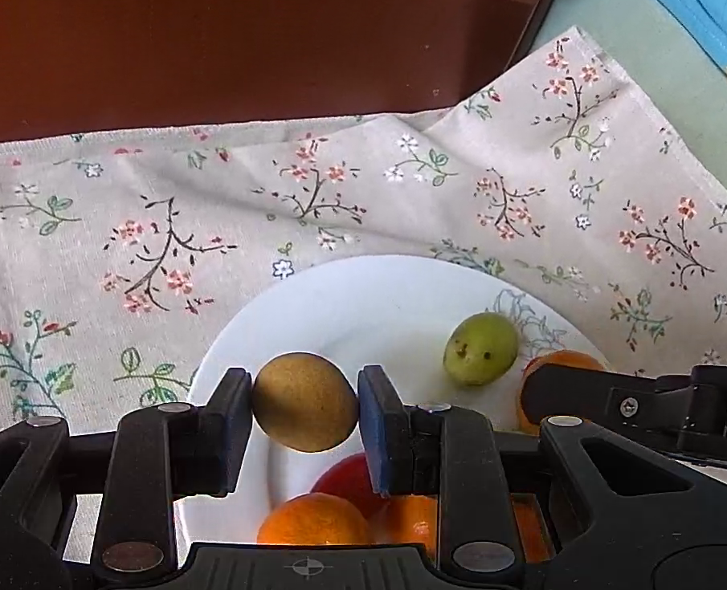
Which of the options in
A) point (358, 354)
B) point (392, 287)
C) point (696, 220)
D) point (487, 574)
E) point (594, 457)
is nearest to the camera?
point (487, 574)

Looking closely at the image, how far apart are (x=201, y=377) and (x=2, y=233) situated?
0.347 ft

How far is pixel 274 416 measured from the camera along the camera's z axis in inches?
5.69

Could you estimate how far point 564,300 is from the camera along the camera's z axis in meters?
0.299

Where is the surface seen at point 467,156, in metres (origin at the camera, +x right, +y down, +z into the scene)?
(0.064, -0.084, 0.357)

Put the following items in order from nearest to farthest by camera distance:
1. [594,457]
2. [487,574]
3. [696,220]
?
1. [487,574]
2. [594,457]
3. [696,220]

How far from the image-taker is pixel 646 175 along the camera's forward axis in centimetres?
29.8

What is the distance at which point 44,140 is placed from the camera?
0.240 metres

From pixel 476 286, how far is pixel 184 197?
0.138 meters

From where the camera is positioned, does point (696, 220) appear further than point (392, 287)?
Yes

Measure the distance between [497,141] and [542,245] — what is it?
7.3 cm

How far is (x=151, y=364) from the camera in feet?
0.683

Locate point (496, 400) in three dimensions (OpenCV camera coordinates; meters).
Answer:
(0.056, 0.045, 0.246)

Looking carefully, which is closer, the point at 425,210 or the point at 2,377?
the point at 2,377

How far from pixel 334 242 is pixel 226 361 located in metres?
0.085

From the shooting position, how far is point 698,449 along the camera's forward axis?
108mm

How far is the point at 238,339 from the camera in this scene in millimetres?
211

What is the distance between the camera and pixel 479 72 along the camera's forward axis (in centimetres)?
34.8

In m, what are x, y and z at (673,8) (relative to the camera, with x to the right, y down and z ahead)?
(0.177, -0.153, 0.274)

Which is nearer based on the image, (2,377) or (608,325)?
(2,377)

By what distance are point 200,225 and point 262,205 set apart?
0.134ft

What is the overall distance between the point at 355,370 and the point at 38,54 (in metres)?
0.184

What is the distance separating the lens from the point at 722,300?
28.1cm
